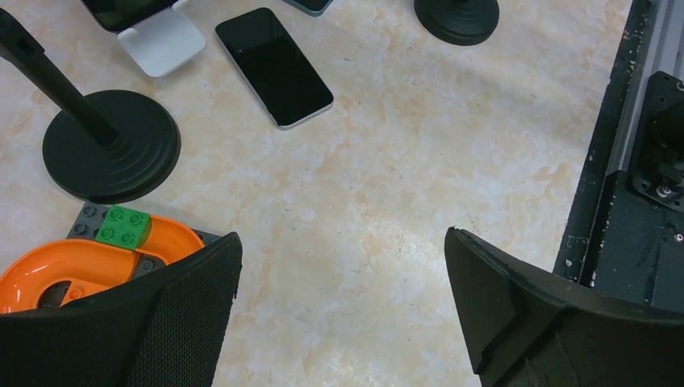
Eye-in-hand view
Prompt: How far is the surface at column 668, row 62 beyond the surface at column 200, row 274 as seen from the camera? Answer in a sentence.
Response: That's about 38.5 cm.

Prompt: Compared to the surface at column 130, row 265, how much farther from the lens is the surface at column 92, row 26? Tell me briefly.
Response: 9.2 cm behind.

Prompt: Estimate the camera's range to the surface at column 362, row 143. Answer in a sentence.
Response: The depth is 37.1 cm.

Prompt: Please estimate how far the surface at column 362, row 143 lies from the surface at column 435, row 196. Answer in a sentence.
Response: It comes to 9.5 cm.

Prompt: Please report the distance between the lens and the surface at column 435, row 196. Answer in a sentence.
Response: The camera is 36.4 cm from the surface at column 435, row 196.

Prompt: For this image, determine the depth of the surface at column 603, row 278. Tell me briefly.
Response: 35.9 cm from the camera.

